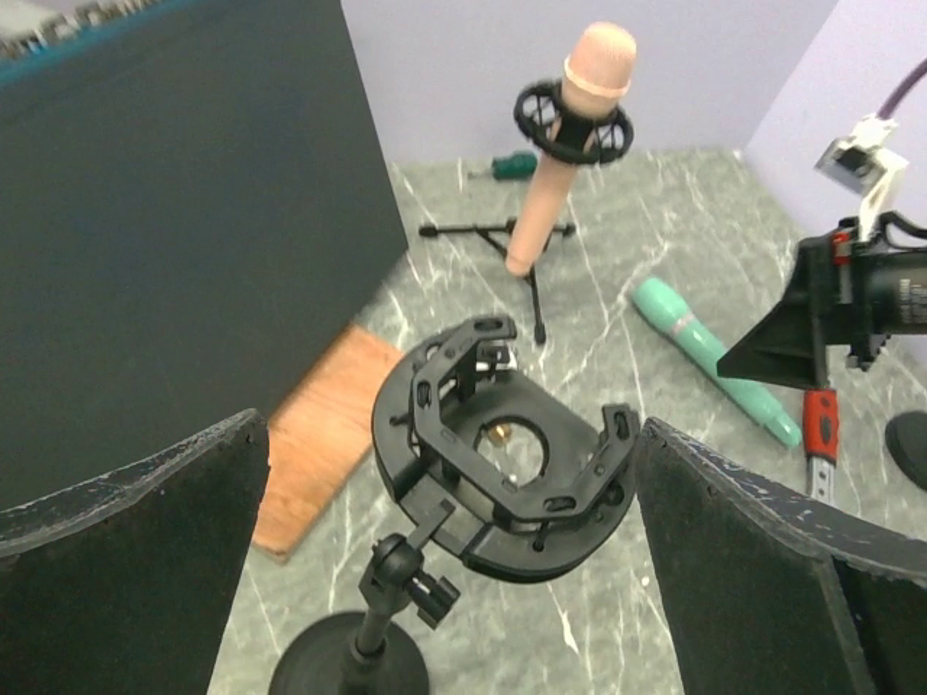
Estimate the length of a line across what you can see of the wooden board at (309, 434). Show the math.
Actual size ~ 8.3 cm
Edge pixels: (278, 411), (353, 468)
Apparent size = sqrt((353 - 278)**2 + (468 - 411)**2) = 94 px
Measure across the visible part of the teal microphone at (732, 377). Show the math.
Actual size ~ 23.5 cm
Edge pixels: (640, 285), (798, 443)
Apparent size = sqrt((798 - 640)**2 + (443 - 285)**2) = 223 px
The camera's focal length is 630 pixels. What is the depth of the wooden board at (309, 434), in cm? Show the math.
Depth = focal length * actual size / apparent size = 630 * 8.3 / 94 = 55.6 cm
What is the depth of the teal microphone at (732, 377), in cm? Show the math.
Depth = focal length * actual size / apparent size = 630 * 23.5 / 223 = 66.4 cm
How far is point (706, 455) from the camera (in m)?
0.116
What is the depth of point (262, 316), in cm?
49.1
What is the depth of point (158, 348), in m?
0.410
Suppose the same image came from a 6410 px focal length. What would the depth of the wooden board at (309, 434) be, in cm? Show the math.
Depth = focal length * actual size / apparent size = 6410 * 8.3 / 94 = 566.0 cm
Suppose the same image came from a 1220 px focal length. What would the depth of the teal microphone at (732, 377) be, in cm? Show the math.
Depth = focal length * actual size / apparent size = 1220 * 23.5 / 223 = 128.6 cm
